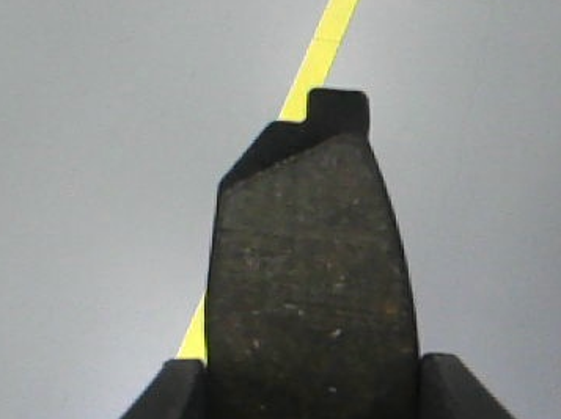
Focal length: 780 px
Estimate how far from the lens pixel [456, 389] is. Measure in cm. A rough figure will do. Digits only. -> 11
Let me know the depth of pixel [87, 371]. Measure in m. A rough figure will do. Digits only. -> 1.17
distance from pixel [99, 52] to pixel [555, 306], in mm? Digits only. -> 970
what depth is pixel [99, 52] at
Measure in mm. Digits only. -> 1543
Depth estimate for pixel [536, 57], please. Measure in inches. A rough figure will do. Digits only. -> 55
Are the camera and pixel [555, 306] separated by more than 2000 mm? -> nope
